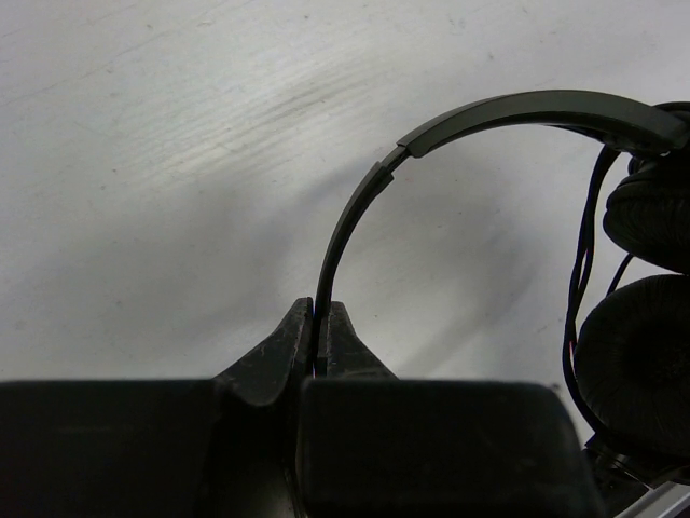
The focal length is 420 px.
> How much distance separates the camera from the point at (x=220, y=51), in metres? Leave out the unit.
0.184
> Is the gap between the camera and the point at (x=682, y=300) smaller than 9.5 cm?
no
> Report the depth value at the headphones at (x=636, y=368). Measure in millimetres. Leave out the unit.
159
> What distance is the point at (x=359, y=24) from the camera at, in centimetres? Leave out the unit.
19.8
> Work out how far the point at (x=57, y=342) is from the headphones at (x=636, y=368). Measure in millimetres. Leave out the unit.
240
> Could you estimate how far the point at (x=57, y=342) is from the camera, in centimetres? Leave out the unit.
18.7
